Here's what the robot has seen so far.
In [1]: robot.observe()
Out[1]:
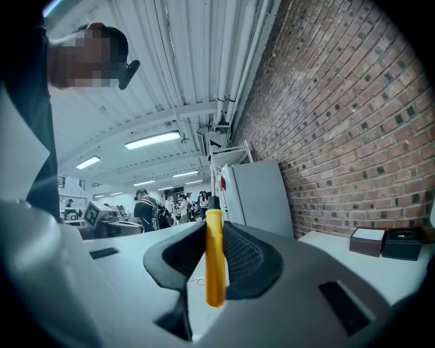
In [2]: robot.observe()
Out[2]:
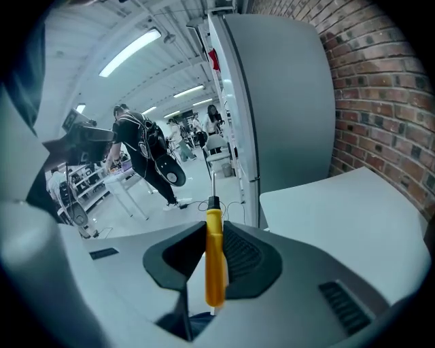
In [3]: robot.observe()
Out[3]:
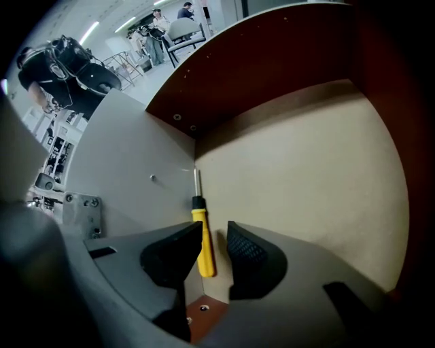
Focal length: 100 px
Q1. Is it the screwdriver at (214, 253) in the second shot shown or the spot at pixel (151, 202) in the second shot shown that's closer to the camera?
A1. The screwdriver at (214, 253) in the second shot shown.

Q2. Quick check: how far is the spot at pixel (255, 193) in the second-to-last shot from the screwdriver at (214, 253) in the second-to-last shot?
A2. 515 mm.

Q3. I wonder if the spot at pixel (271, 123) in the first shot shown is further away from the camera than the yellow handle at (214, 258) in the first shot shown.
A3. Yes.

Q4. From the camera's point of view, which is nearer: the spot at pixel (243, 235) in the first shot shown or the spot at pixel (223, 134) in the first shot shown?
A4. The spot at pixel (243, 235) in the first shot shown.

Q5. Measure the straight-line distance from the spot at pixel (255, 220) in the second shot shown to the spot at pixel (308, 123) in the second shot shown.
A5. 672 mm.

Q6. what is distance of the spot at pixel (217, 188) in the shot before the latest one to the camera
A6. 1729 mm.

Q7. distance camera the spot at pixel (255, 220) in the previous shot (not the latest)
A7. 670 mm.

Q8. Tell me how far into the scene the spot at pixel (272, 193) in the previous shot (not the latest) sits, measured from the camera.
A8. 342 mm.

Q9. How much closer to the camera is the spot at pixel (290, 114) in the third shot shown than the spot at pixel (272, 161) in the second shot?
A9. 386 mm.

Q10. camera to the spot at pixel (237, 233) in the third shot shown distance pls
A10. 77 mm.

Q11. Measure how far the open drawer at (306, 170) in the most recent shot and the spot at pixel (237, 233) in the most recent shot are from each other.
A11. 78 mm.

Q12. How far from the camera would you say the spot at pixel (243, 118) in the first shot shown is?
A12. 1675 mm.

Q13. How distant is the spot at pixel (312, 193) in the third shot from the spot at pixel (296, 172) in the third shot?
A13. 21 mm.

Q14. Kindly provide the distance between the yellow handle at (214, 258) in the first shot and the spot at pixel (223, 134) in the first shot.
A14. 2440 mm.

